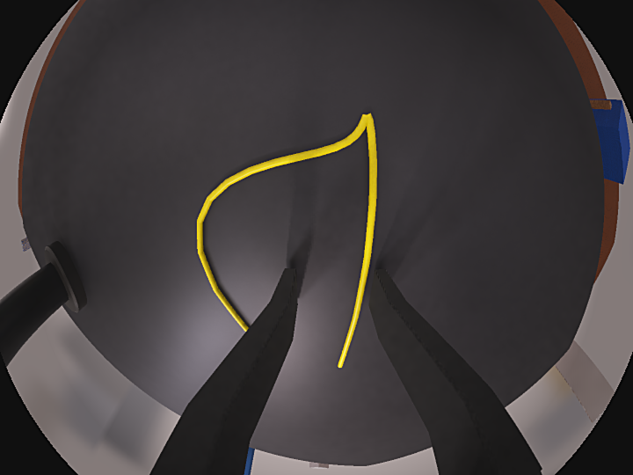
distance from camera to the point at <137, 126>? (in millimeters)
The z-distance from the camera to the point at <137, 126> is 76 mm.
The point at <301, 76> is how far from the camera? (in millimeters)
From where the picture was taken, the point at <301, 76> is about 72 mm away.
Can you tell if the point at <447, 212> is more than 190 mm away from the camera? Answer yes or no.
no
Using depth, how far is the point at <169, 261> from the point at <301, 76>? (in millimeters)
The distance from the point at <169, 261> to the point at <301, 76> is 124 mm.
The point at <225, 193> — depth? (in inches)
From where the picture was taken, the point at <225, 193> is about 3.6 in away.
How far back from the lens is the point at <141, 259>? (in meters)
The camera sees the point at <141, 259> at a depth of 0.106 m.
